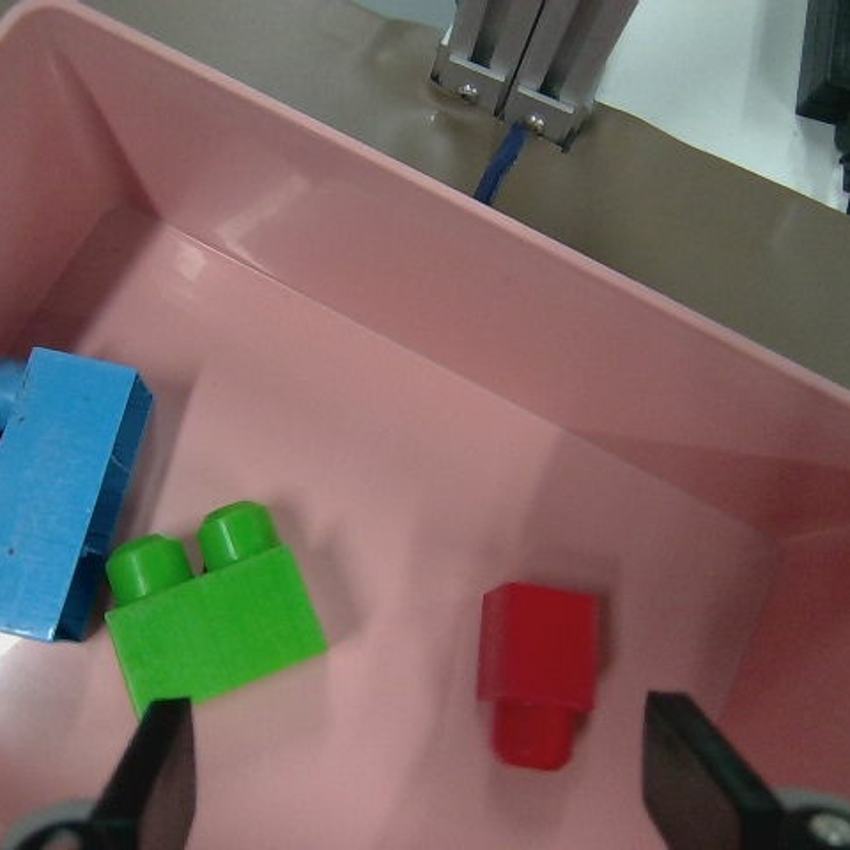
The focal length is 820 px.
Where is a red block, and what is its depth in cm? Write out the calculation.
Pixel: (537, 668)
Edge pixels: (531, 765), (542, 586)
Size in the image = √((542 - 531)² + (765 - 586)²) = 179 px
Real size ≈ 6.0 cm
Distance = focal length · real size / size in the image = 820 · 6.0 / 179 = 27.5 cm
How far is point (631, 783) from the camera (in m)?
0.293
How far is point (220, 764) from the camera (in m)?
0.289
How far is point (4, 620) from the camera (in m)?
0.253
